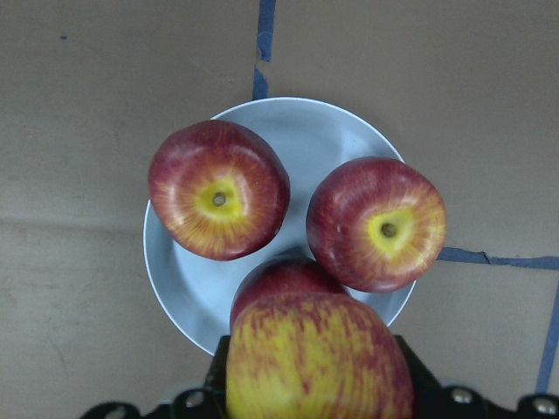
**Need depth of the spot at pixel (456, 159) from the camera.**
approx. 28.2 centimetres

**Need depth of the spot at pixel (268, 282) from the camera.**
approx. 23.1 centimetres

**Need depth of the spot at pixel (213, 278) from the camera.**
approx. 28.2 centimetres

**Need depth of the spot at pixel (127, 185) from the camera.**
approx. 27.4 centimetres

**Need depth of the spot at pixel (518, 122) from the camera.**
approx. 28.0 centimetres

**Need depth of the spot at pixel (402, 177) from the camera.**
approx. 21.4 centimetres

